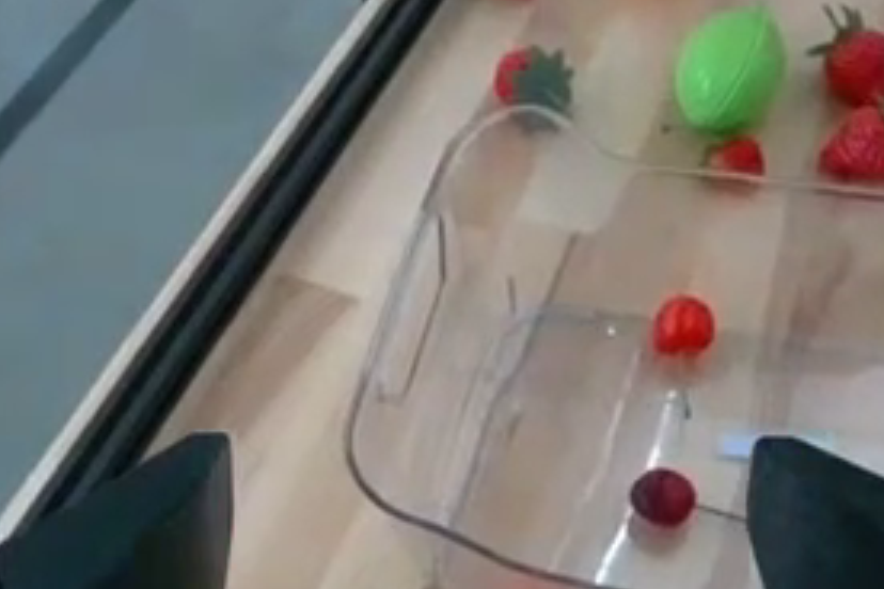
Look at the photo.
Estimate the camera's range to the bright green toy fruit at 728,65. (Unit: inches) 18.8 in
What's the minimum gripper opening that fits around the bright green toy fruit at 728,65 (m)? 0.047 m
